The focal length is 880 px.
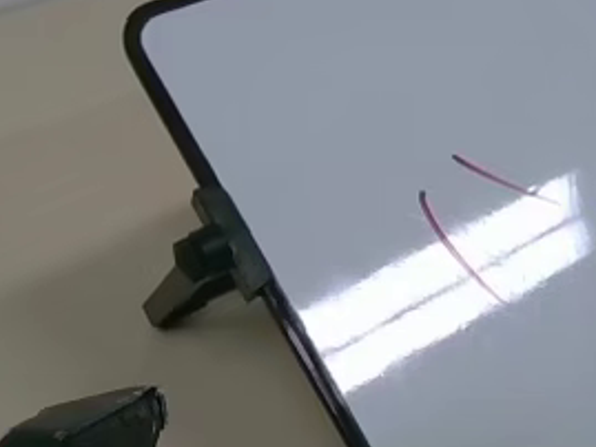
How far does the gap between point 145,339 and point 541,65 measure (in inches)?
6.64

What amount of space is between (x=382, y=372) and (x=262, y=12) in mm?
113

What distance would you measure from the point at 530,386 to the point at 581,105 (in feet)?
0.321

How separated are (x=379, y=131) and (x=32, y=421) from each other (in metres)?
0.194

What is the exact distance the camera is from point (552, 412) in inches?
9.44

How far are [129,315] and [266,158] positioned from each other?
11.4 centimetres

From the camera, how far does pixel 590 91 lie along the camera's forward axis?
11.26 inches

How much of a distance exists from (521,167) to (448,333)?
0.200ft

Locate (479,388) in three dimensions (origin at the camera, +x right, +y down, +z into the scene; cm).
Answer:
(5.1, 4.6, 23.8)

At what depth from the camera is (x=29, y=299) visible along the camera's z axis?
35.3 cm

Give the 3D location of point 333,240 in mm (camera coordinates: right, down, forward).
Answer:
(10, 5, 247)

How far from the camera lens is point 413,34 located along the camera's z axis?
27.9cm

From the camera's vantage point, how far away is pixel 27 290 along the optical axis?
357 mm

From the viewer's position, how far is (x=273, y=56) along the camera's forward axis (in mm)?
265

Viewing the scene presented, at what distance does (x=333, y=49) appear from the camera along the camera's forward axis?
271mm

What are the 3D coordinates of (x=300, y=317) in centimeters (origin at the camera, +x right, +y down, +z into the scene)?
(0.1, 2.6, 23.7)

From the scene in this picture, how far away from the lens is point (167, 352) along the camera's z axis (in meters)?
0.317

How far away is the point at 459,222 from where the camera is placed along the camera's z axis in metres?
0.258
